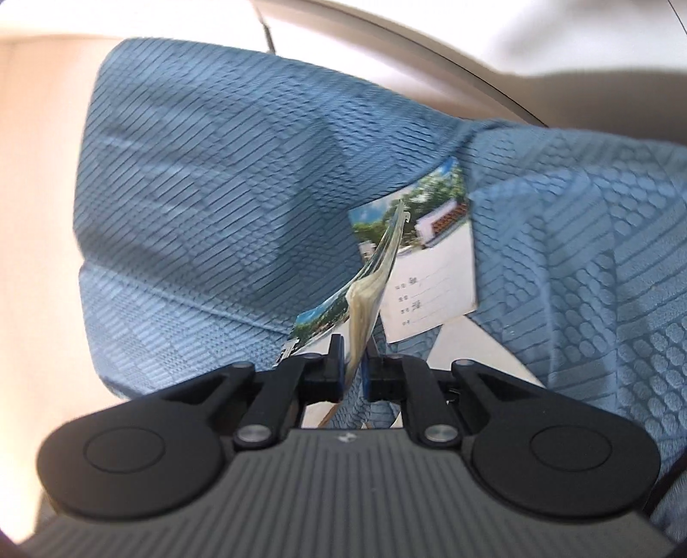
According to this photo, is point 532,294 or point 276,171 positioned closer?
point 532,294

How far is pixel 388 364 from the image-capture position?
99mm

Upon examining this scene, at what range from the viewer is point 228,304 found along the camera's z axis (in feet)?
1.356

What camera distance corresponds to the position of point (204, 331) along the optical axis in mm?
445

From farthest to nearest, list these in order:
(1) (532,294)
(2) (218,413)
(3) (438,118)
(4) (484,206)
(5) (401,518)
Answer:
1. (3) (438,118)
2. (4) (484,206)
3. (1) (532,294)
4. (2) (218,413)
5. (5) (401,518)

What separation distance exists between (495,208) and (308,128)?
0.231 meters

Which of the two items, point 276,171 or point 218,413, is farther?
point 276,171

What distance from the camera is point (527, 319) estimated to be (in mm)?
210

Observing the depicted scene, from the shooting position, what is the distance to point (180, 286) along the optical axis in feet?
1.298

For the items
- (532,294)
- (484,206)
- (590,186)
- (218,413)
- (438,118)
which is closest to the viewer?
(218,413)

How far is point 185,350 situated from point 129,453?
48.3 centimetres

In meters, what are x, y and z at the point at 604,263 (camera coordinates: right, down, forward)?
(0.162, -0.002, 0.155)

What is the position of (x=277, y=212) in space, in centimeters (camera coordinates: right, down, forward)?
(-8.9, -6.8, 38.6)

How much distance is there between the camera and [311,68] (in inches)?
12.83

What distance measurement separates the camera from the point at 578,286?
6.77 inches

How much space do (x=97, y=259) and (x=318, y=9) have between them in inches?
18.42

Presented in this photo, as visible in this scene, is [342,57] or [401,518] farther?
[342,57]

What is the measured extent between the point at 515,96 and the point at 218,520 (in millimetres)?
508

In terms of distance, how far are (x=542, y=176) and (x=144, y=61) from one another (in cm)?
48.9

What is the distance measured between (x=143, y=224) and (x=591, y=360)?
0.498 m

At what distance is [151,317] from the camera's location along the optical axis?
42.4 cm

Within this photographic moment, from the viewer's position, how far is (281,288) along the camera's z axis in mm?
415

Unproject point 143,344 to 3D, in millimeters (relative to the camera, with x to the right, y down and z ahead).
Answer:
(-351, 131, 449)
